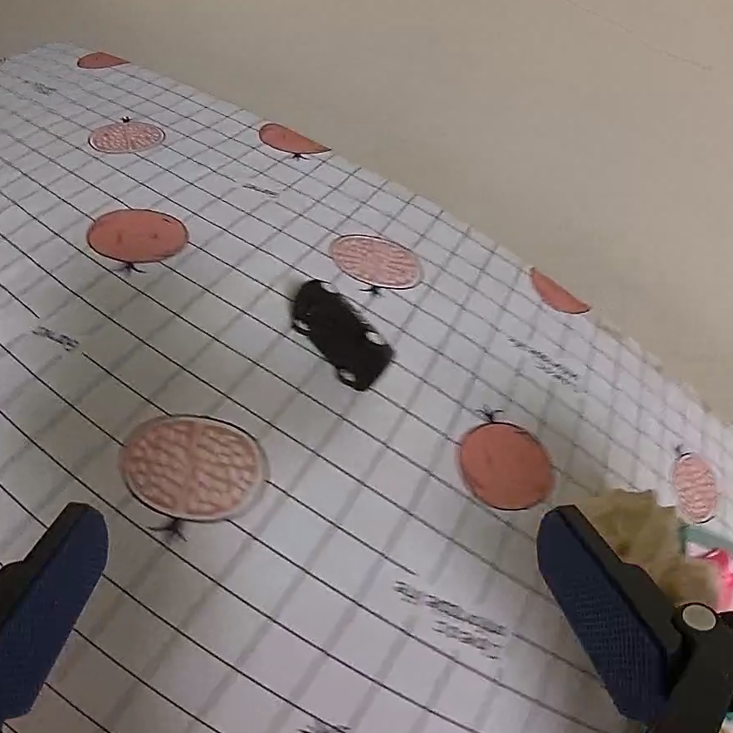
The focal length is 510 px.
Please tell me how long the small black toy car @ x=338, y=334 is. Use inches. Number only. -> 2.8
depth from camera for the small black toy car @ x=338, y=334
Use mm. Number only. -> 280
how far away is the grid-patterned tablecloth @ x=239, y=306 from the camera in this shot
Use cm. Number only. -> 30.0
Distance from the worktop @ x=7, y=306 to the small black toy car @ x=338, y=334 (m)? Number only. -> 0.193
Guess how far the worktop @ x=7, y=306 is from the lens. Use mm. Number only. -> 253
